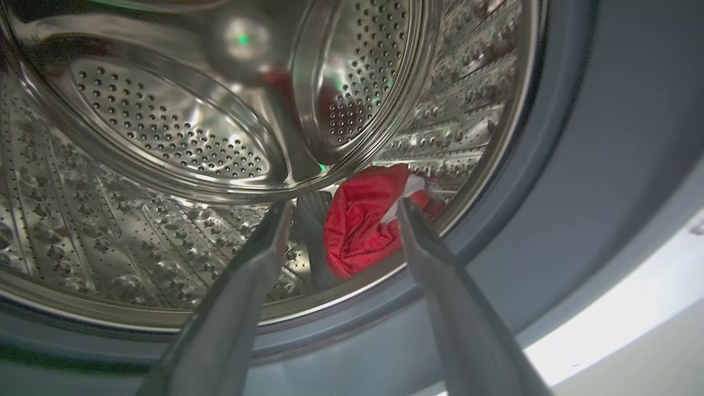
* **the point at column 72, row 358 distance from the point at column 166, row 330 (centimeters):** 5.5
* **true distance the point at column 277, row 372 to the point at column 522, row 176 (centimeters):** 22.0
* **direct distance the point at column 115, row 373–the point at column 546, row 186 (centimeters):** 27.3
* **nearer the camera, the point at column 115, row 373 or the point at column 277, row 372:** point at column 115, row 373
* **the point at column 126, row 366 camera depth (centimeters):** 15.7
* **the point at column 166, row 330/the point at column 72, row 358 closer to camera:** point at column 72, row 358
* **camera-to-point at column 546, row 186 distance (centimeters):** 15.7
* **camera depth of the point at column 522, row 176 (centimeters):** 17.0
